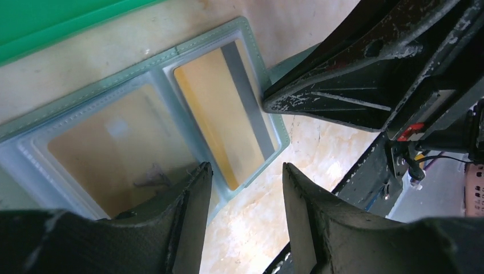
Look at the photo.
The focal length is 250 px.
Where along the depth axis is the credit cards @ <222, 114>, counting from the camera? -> 15.8 centimetres, roughly.
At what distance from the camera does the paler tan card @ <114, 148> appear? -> Roughly 12.4 centimetres from the viewpoint.
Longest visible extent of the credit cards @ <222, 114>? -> I'd say 8.9 centimetres.
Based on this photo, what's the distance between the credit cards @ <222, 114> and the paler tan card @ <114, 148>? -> About 6.5 centimetres, straight-line.
